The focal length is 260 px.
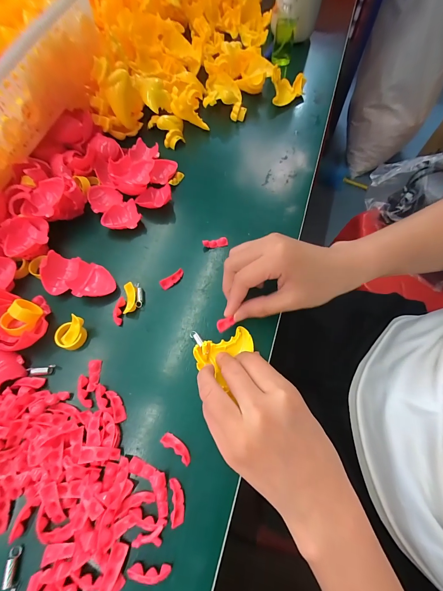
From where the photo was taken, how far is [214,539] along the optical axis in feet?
0.646

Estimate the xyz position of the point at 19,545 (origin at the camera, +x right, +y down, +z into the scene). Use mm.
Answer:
(-146, 181, 189)

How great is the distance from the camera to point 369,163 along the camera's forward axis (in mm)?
1304

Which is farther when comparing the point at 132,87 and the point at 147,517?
the point at 132,87

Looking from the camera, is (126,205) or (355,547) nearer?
(355,547)

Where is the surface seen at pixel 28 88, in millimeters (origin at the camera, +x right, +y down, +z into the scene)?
(-207, -223, 280)

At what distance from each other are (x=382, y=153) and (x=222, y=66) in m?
1.175

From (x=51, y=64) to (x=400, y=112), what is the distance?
57.20 inches

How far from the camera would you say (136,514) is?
7.62 inches

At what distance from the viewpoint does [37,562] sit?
0.624 ft

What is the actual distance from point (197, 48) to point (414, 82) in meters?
1.201

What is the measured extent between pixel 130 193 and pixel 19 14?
227 mm

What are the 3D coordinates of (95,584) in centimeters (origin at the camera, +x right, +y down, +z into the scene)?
(-8.7, 19.9, 17.9)

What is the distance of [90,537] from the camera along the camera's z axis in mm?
185

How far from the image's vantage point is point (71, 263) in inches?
11.10

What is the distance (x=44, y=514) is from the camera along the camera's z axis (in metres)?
0.191

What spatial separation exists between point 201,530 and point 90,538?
7.9 centimetres

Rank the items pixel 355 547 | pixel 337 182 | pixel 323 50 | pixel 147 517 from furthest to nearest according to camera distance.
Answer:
pixel 337 182 > pixel 323 50 > pixel 147 517 > pixel 355 547

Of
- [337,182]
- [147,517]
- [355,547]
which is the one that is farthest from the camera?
[337,182]

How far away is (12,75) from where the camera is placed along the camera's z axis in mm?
261

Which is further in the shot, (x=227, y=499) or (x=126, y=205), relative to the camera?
(x=126, y=205)

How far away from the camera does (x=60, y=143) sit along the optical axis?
33.5cm

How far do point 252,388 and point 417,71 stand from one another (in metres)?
1.559
